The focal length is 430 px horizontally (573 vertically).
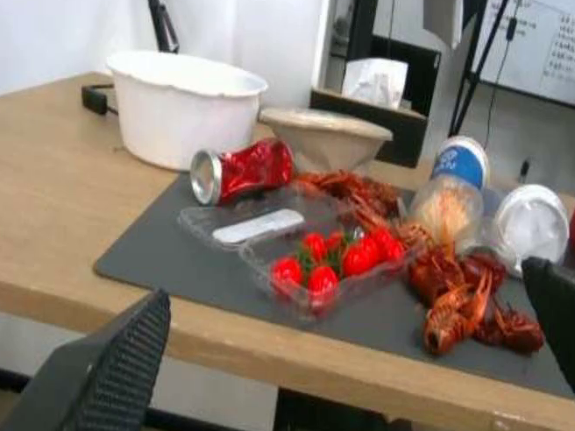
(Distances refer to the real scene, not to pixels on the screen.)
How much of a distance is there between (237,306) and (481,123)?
2.886 m

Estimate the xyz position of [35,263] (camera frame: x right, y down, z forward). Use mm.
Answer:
(-204, 30, 354)

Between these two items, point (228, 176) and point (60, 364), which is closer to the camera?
point (60, 364)

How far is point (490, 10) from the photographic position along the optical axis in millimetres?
2422

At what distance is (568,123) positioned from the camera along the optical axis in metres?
2.766

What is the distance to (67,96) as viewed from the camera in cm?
76.4

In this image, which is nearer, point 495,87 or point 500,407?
point 500,407

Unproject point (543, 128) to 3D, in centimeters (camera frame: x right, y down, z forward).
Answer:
(173.5, -43.8, 280.1)

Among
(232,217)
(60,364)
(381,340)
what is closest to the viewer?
(60,364)

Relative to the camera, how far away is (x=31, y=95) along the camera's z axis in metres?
0.729

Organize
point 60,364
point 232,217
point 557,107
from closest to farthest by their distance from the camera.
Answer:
point 60,364 < point 232,217 < point 557,107

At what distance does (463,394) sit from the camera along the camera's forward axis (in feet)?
1.019

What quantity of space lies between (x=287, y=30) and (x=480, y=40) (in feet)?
6.731

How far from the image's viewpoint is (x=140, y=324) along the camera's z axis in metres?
0.108

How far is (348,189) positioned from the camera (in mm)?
555

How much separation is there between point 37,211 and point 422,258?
15.08 inches

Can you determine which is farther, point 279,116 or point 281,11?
point 281,11

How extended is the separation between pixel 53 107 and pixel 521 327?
70.3 centimetres

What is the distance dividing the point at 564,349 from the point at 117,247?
36.9cm

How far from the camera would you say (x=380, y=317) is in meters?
0.375

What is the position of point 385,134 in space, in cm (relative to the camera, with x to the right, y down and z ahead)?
(14.5, -8.7, 62.3)

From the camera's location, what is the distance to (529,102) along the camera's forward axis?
2.768 m

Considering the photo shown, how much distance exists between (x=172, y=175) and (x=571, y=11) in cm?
267.0
